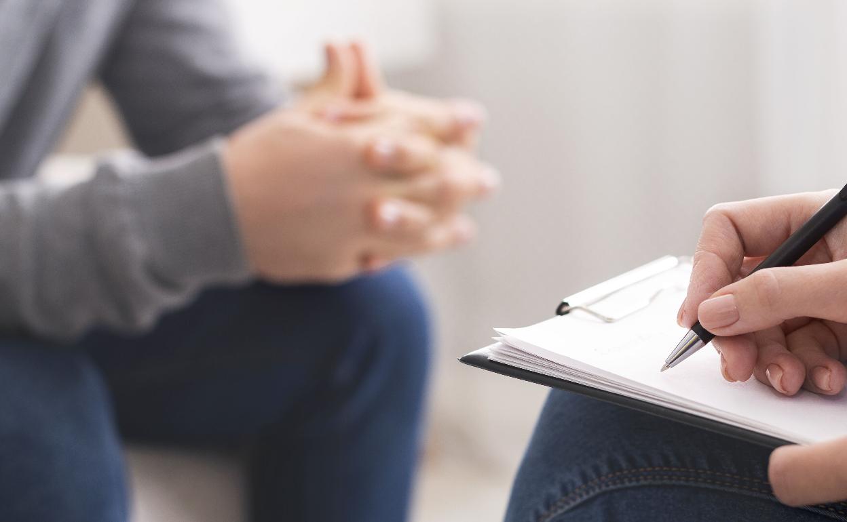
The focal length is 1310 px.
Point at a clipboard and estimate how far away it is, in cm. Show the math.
Pixel: (607, 396)
Edge pixels: (469, 353), (787, 442)
Size in the image = √((787 - 469)² + (442 - 353)²) = 330 px
True size ≈ 19.3 cm
Distance from the camera = focal length · true size / size in the image = 1310 · 19.3 / 330 = 76.6 cm
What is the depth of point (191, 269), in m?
1.210
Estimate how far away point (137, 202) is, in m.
1.198
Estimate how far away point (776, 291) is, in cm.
71.6
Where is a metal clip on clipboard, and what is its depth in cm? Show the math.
Pixel: (618, 286)
Edge pixels: (557, 314), (689, 259)
Size in the image = √((689 - 557)² + (314 - 259)²) = 143 px
True size ≈ 9.2 cm
Distance from the camera = focal length · true size / size in the image = 1310 · 9.2 / 143 = 84.3 cm
